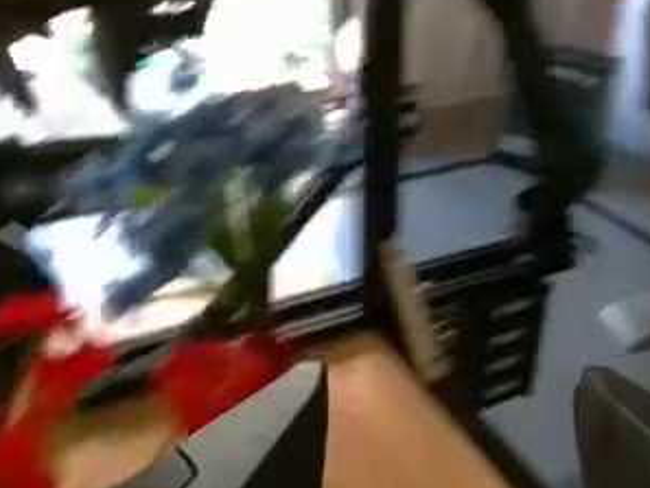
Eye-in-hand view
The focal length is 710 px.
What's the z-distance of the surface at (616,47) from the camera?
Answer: Approximately 343.6 centimeters.
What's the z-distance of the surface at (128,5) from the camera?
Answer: Approximately 33.8 centimeters.
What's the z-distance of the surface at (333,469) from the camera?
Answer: Approximately 61.5 centimeters.
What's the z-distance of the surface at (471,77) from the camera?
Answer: Approximately 350.1 centimeters.
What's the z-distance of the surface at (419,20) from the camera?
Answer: Approximately 343.2 centimeters.
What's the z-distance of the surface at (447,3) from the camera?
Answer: Approximately 337.8 centimeters.
